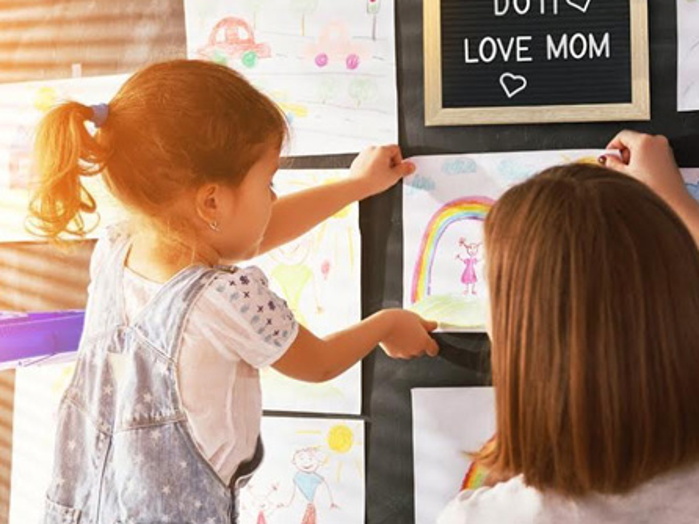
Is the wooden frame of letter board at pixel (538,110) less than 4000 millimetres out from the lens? yes
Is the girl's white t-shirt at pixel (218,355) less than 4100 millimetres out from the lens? yes
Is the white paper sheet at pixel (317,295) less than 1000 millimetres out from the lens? no
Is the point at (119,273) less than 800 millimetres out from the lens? no
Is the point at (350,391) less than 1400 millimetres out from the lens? no
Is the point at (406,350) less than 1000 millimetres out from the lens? no
